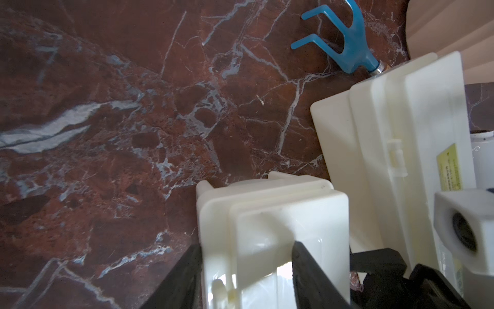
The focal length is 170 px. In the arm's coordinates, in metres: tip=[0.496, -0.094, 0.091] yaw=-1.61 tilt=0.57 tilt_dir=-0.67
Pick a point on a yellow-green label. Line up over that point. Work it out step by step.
Yellow-green label: at (450, 176)
Going straight down, the gripper lands at: (246, 251)
Error right in the picture ~ 0.185 m
Error up in the picture ~ 0.030 m
Picture right, in the arm's axes = (cos(yaw), sin(yaw)) = (cos(-1.61), sin(-1.61)) = (-0.039, -0.999)
Picture up, in the arm's axes = (-sin(yaw), cos(yaw)) = (0.999, -0.039)
Move = error right * picture right + error up * picture up = 0.185 * (-0.039, -0.999) + 0.030 * (0.999, -0.039) = (0.023, -0.186) m
New position = tip + move = (0.496, -0.094) + (0.023, -0.186) = (0.519, -0.280) m
Length of the move = sqrt(0.023**2 + (-0.186)**2) = 0.187 m
Lined up to begin with (within 0.02 m)? 0.187 >= 0.02, so no
